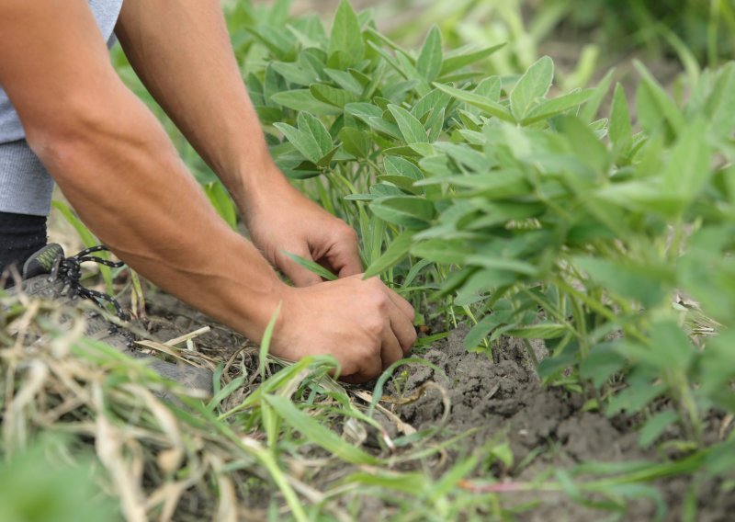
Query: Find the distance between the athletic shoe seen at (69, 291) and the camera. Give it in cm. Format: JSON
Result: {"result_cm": 124.8}
